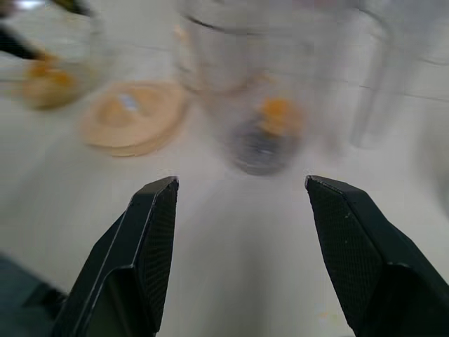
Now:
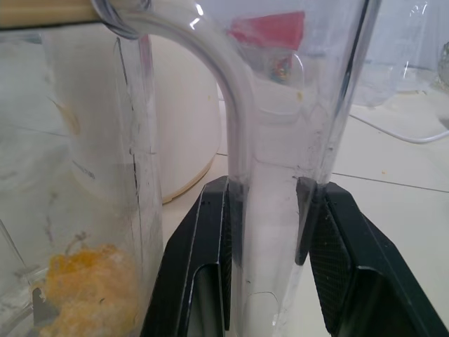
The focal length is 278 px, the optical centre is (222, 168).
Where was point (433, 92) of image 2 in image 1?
out of view
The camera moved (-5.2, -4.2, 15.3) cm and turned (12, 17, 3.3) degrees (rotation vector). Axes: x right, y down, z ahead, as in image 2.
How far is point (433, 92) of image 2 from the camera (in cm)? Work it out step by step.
Match in image 1: out of view, so can't triangulate
Depth by eye ≈ 43.2 cm
